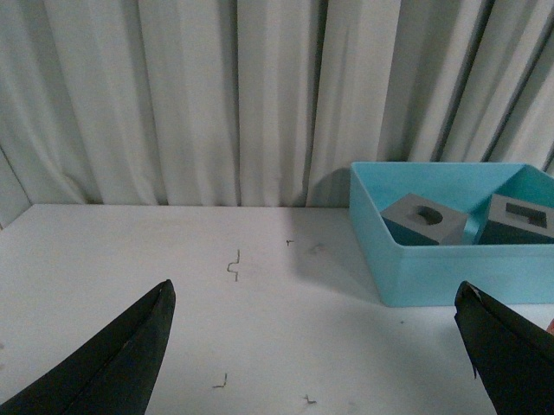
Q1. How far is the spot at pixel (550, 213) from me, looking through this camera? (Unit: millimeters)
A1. 479 mm

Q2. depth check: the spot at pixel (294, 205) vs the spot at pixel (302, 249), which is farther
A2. the spot at pixel (294, 205)

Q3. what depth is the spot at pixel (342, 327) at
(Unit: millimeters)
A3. 412 mm

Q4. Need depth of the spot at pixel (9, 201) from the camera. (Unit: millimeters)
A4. 586 mm

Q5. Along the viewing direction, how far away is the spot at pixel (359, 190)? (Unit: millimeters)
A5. 520 mm

